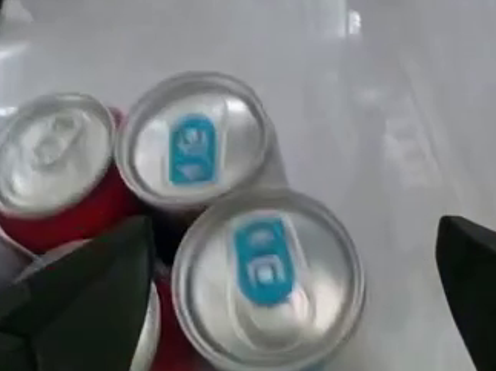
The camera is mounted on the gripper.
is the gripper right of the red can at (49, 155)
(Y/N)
Y

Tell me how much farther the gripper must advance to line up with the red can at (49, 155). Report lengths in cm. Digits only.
7.6

